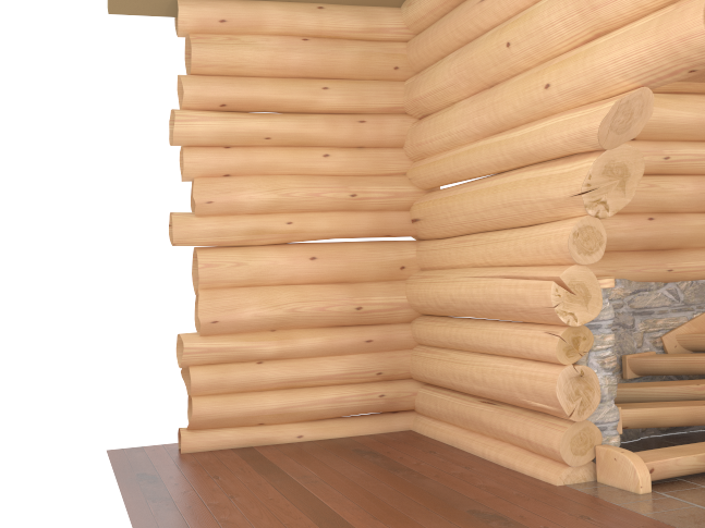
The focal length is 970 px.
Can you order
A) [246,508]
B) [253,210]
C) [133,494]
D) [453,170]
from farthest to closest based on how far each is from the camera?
[253,210] → [453,170] → [133,494] → [246,508]

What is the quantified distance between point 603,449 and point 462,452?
1808mm

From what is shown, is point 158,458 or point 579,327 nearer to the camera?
point 579,327

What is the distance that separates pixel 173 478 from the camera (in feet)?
26.9

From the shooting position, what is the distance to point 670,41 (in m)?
5.59

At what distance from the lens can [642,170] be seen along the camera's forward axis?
685 centimetres

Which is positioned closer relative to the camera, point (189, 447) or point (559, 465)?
point (559, 465)

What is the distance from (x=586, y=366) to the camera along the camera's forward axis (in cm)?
708

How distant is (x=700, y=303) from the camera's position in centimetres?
898

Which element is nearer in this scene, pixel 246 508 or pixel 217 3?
pixel 246 508

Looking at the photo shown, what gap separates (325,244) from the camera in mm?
9916

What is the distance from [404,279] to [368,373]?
1057mm

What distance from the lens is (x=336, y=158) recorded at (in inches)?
386

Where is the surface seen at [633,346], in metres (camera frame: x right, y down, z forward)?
(2.57, 0.76, 8.73)

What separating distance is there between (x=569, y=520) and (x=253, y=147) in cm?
507

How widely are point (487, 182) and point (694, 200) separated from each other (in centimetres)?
209

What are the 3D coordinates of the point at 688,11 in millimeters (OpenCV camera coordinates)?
(1927, -1453, 5433)

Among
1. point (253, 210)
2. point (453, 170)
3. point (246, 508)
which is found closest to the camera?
point (246, 508)

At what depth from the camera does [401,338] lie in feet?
32.7

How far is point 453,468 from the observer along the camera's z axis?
791 cm

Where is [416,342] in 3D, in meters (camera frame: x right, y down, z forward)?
(0.67, 0.81, 10.01)

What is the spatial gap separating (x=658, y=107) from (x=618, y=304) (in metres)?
1.85

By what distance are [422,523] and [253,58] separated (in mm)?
5114
